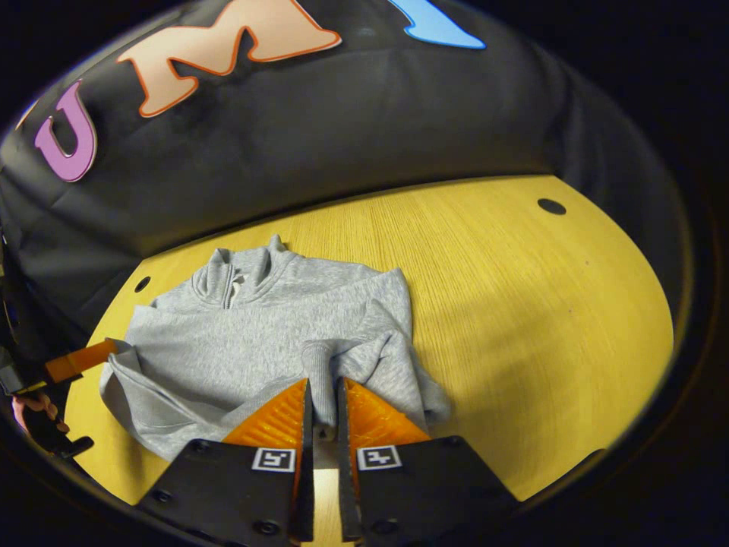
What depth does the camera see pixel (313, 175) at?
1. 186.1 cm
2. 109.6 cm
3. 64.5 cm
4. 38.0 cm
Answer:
4.
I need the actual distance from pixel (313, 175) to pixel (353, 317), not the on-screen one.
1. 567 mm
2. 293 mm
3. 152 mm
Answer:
2.
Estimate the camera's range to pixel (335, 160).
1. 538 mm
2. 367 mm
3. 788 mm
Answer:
2.
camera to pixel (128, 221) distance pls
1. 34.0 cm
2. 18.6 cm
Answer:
1.
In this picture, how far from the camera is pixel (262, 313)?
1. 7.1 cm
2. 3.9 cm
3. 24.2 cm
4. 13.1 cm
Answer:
3.
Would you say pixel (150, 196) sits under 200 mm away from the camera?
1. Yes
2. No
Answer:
2.
